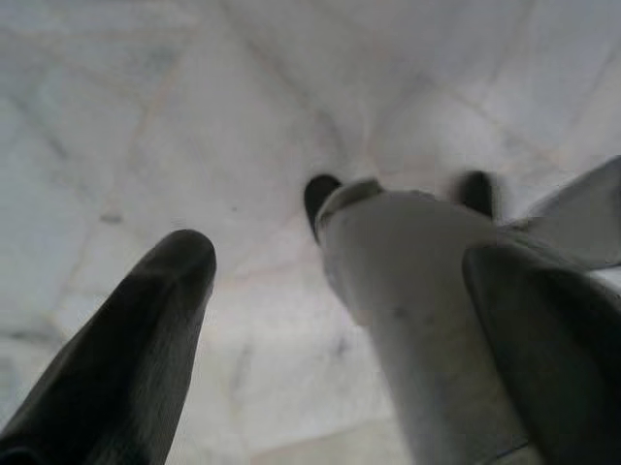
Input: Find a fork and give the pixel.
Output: No fork visible
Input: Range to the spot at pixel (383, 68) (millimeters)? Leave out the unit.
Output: 578
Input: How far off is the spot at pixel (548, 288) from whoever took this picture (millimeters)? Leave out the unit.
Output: 72
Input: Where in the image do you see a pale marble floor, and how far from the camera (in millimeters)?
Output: (146, 115), 574 millimetres
